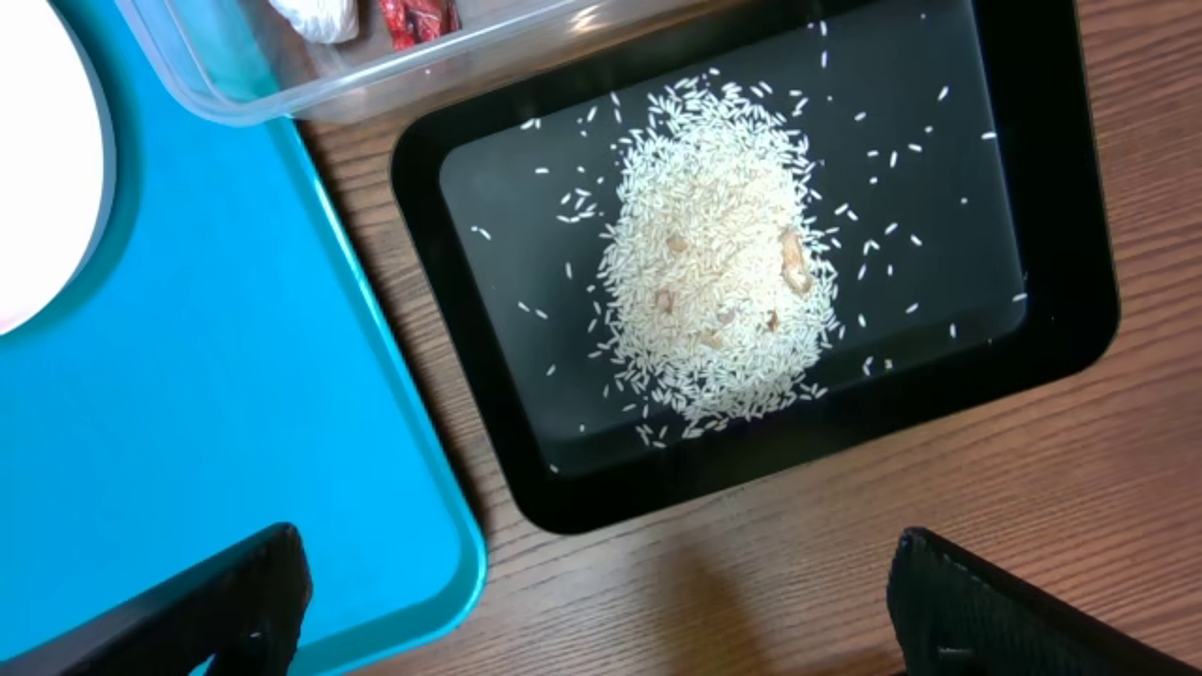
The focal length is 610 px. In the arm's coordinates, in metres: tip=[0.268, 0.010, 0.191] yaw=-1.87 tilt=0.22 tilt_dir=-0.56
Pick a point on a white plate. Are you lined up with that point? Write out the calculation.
White plate: pixel (57, 128)
Spot straight below the gripper: (573, 320)
Gap right in the picture ≈ -0.220 m
Gap up in the picture ≈ 0.084 m
Picture right, in the arm's axes = (cos(yaw), sin(yaw)) = (cos(-1.87), sin(-1.87)) = (-0.295, -0.956)
Picture up, in the arm's axes = (-sin(yaw), cos(yaw)) = (0.956, -0.295)
Move = gap right × picture right + gap up × picture up = -0.220 × (-0.295, -0.956) + 0.084 × (0.956, -0.295) = (0.145, 0.186) m
Goal = tip + move = (0.268, 0.010) + (0.145, 0.186) = (0.413, 0.196) m
Distance to move = √(0.145² + 0.186²) = 0.236 m
Lined up (within 0.02 m)? 0.236 ≥ 0.02, so no
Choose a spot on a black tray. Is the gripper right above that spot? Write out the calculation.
Black tray: pixel (1007, 224)
Spot straight below the gripper: (573, 320)
Gap right in the picture ≈ 0.203 m
Gap up in the picture ≈ 0.046 m
Picture right, in the arm's axes = (cos(yaw), sin(yaw)) = (cos(-1.87), sin(-1.87)) = (-0.295, -0.956)
Picture up, in the arm's axes = (-sin(yaw), cos(yaw)) = (0.956, -0.295)
Move = gap right × picture right + gap up × picture up = 0.203 × (-0.295, -0.956) + 0.046 × (0.956, -0.295) = (-0.016, -0.208) m
Goal = tip + move = (0.268, 0.010) + (-0.016, -0.208) = (0.252, -0.198) m
Distance to move = √((-0.016)² + (-0.208)²) = 0.209 m
Lined up (within 0.02 m)? 0.209 ≥ 0.02, so no
